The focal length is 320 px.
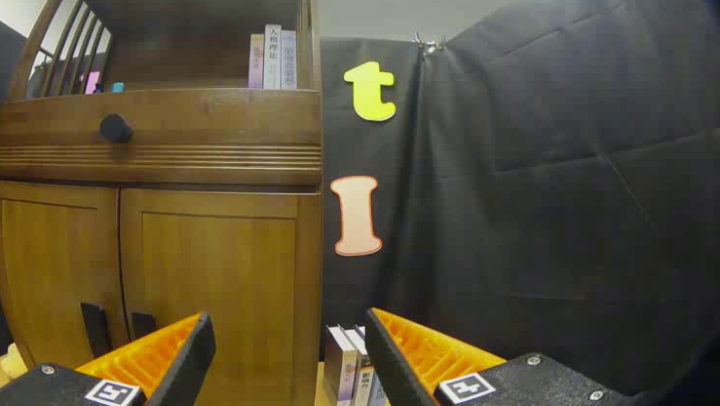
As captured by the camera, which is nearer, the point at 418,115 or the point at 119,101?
the point at 119,101

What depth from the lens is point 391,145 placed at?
1.175m

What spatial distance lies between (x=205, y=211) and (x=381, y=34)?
4.236 ft

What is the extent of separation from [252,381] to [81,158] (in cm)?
45.0

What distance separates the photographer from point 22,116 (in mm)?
249

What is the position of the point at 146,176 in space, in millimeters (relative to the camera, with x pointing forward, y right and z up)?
(329, -271, 35)

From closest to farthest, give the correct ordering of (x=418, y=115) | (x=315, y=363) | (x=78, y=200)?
1. (x=78, y=200)
2. (x=315, y=363)
3. (x=418, y=115)

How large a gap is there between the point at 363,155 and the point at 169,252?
2.967ft

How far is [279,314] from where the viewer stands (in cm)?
38.9

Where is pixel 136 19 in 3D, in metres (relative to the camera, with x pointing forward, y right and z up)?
(0.546, -0.585, 0.577)

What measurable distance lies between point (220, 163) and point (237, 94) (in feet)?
0.357

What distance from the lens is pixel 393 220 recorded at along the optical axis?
118.7 centimetres

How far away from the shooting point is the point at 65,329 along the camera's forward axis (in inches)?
11.30

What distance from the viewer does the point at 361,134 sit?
1.158 metres

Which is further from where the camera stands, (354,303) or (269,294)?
(354,303)

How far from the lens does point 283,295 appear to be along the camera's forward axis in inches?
15.32

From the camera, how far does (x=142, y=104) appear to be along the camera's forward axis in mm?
322

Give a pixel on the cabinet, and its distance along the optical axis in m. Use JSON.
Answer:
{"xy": [159, 245], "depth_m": 0.336}
